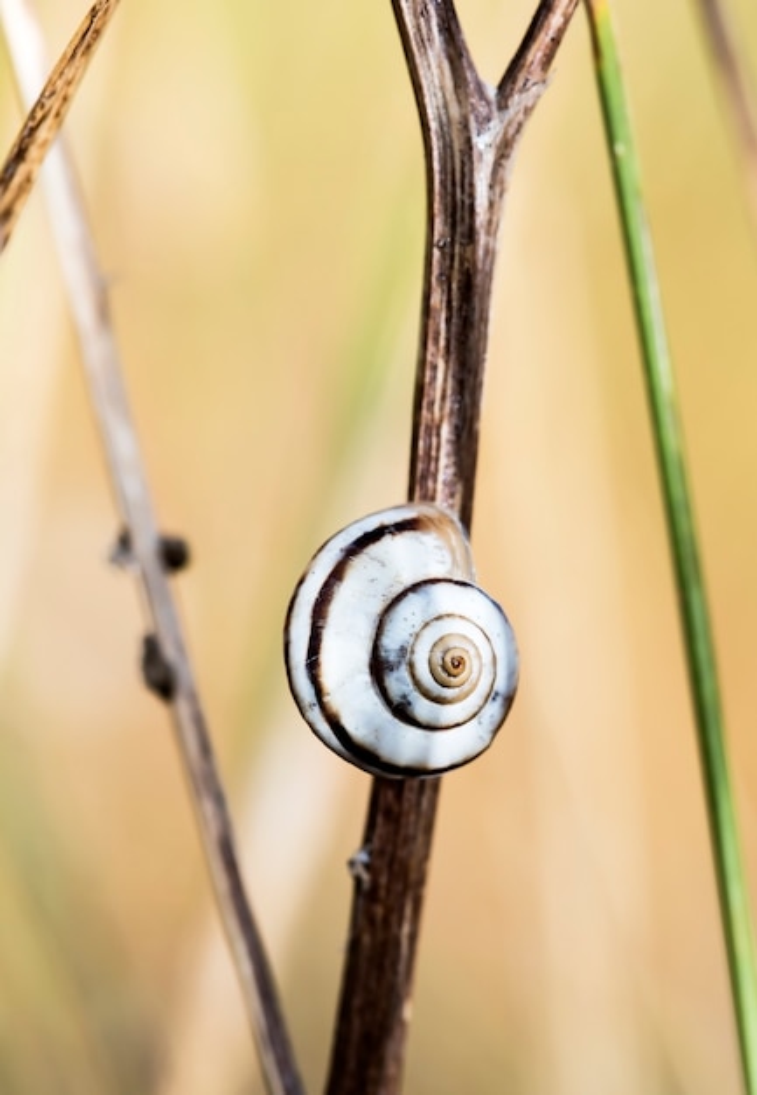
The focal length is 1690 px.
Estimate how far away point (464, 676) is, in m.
0.095
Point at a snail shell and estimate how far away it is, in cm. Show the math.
Pixel: (401, 644)
Edge pixels: (376, 515), (425, 774)
Size in pixels = √((425 − 376)² + (774 − 515)²) = 264 px
True size ≈ 1.5 cm
Depth = focal length × true size / size in pixels = 1690 × 1.5 / 264 = 9.6 cm
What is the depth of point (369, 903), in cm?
10.3
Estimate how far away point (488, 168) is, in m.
0.095
